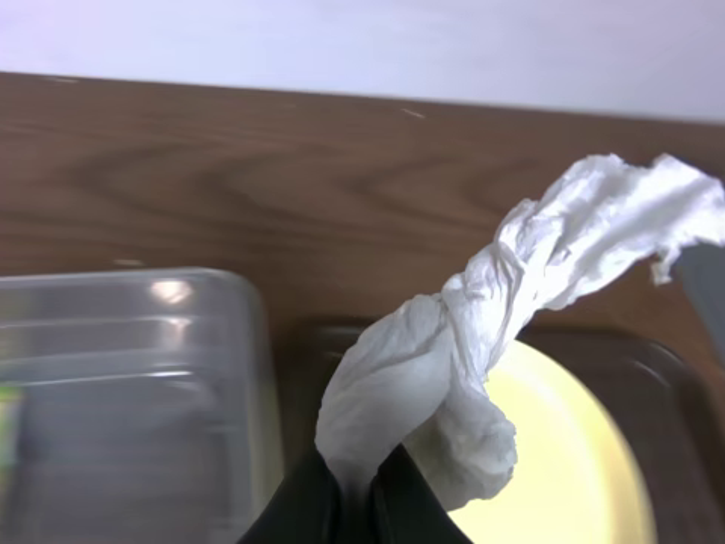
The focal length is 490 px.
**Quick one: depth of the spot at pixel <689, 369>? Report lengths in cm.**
About 34 cm.

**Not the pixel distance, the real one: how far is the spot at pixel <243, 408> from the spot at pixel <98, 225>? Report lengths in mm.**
About 155 mm.

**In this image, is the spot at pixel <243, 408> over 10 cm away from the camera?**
Yes.

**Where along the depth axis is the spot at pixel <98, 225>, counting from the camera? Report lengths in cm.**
About 31 cm.

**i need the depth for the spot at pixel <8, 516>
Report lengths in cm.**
About 23 cm.

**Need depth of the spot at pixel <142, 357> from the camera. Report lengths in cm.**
About 27 cm.

